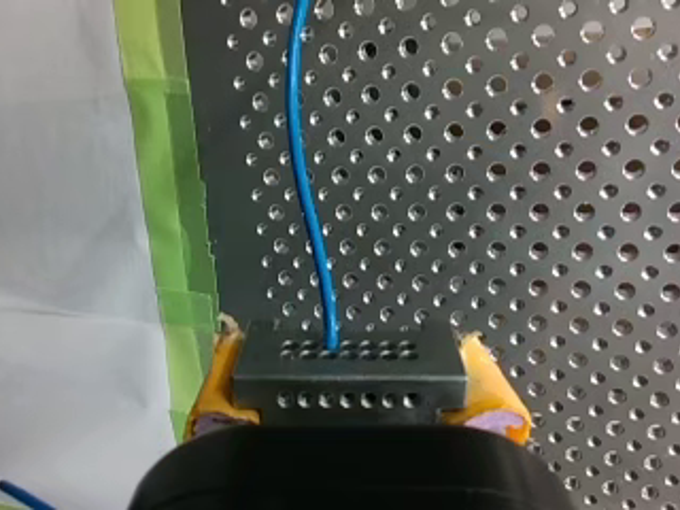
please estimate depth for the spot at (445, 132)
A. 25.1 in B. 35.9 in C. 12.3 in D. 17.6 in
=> C
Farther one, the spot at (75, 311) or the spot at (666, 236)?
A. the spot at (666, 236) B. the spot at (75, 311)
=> B
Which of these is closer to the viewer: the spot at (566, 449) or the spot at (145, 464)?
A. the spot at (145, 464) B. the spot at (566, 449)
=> B
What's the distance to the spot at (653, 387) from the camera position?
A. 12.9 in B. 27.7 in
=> A
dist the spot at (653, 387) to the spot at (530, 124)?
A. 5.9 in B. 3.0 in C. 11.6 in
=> A
